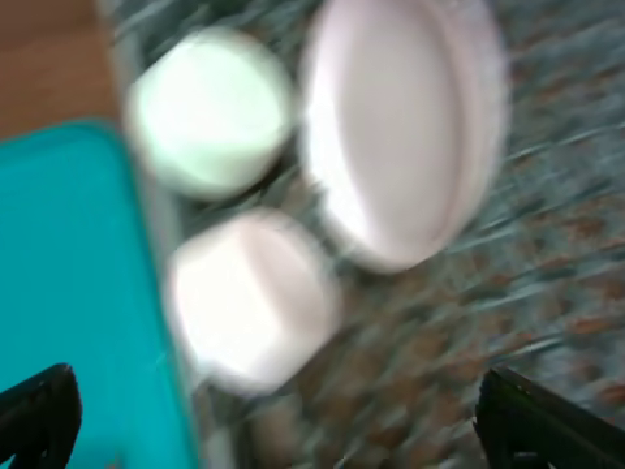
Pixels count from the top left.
Query: Robot, how far forward along the tool axis is the teal tray located at (11,279) from your fingertips?
A) 46 cm
B) 25 cm
C) 14 cm
Result: B
Query: So is the teal tray located at (11,279) left of the fingers, or right of them?
A) left
B) right
Result: A
